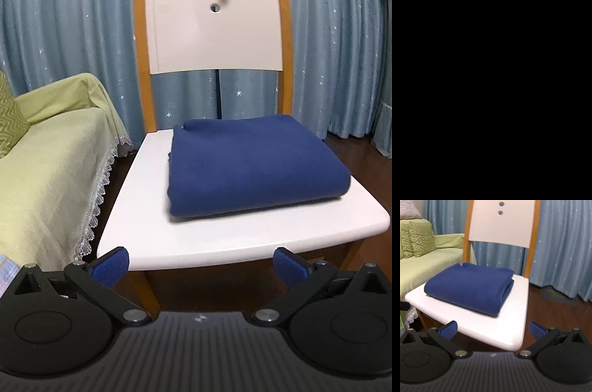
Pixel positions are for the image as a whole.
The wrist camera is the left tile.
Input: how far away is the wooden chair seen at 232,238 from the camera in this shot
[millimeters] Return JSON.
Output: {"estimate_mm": 255}
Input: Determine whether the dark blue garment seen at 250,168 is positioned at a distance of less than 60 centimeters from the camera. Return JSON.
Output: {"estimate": true}
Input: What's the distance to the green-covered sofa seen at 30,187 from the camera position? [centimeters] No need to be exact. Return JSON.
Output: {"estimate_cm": 40}
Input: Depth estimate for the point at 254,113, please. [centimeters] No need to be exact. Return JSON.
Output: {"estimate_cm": 122}
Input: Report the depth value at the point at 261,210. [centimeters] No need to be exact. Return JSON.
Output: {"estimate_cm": 29}
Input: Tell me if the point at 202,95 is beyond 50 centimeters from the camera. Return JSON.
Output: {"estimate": true}
